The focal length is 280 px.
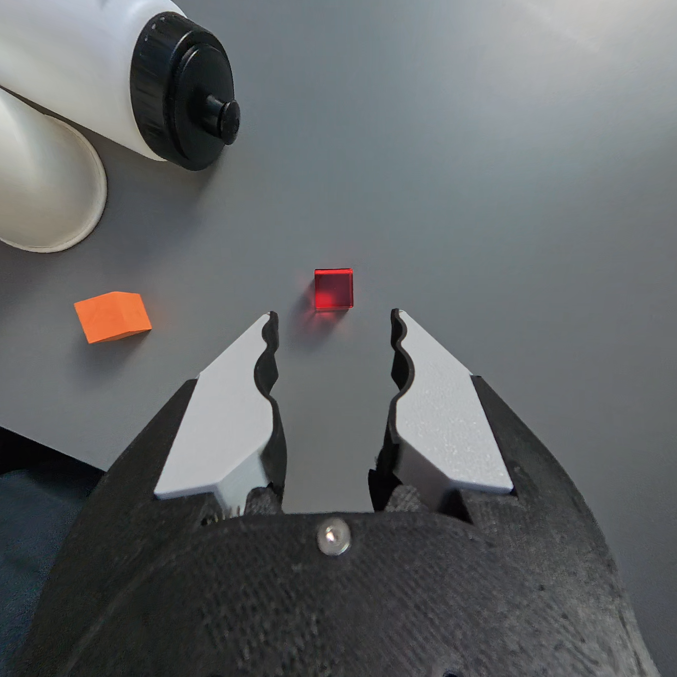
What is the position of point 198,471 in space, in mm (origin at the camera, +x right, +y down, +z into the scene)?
(-32, 30, 65)

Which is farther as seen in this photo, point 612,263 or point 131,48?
point 612,263

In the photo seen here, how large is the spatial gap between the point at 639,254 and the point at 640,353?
0.073m

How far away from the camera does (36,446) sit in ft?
0.682

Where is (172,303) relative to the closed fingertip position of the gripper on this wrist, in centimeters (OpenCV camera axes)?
(-11.4, -1.2, 4.5)

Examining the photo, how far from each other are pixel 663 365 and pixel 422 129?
0.824 ft

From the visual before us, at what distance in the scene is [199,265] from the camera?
0.198 metres

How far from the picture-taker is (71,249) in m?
0.194

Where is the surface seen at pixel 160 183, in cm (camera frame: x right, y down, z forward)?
(-12.2, -10.6, 19.4)

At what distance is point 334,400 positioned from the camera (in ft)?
0.680

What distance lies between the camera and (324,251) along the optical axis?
201 millimetres

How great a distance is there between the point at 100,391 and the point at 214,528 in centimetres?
20.7

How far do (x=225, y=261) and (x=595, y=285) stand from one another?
0.270 meters

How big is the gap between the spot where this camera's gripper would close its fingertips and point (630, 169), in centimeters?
24.6

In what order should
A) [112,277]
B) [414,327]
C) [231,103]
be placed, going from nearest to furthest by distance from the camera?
[414,327]
[231,103]
[112,277]

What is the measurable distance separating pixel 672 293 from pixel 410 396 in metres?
0.267

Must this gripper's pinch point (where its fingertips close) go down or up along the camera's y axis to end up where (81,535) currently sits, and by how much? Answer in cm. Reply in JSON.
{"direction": "down", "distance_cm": 5.1}

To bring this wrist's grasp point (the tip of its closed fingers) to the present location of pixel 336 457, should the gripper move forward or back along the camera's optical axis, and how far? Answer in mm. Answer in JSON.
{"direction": "forward", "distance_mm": 56}

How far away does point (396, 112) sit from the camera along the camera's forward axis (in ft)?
0.650

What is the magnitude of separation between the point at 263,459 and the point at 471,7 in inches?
12.11

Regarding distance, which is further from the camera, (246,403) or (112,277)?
(112,277)

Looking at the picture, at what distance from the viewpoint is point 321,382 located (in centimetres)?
20.6

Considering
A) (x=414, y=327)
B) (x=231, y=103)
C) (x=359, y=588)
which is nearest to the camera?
(x=359, y=588)

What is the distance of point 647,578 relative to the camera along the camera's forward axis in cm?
22.5

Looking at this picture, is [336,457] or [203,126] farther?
[336,457]

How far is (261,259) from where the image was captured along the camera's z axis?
20.0 centimetres

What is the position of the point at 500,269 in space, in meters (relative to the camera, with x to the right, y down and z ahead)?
(0.118, -0.050, 0.207)
